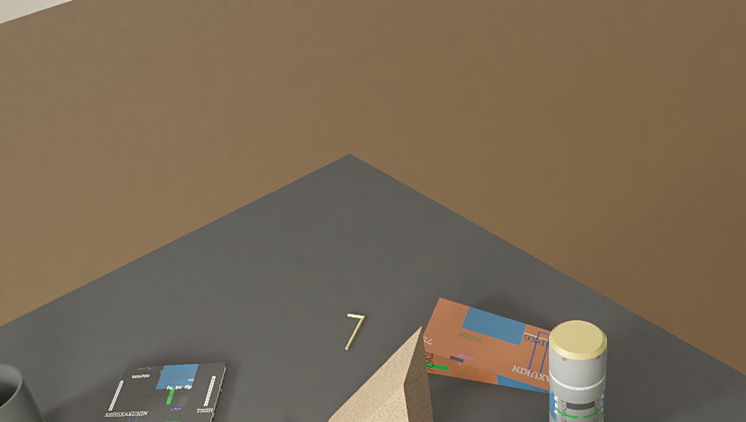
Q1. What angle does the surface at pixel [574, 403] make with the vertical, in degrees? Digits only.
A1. 0

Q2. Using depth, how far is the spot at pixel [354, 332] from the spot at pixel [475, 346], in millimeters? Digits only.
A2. 157

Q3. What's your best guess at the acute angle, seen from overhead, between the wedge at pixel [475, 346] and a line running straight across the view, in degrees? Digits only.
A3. 20

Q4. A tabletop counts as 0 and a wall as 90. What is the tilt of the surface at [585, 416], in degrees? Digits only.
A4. 90

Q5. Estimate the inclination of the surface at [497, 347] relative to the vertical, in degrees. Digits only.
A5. 78

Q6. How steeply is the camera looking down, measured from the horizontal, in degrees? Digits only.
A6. 34

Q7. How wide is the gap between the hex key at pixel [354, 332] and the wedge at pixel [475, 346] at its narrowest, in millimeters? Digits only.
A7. 95

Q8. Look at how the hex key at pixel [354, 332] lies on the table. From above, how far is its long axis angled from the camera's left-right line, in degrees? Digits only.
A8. 70

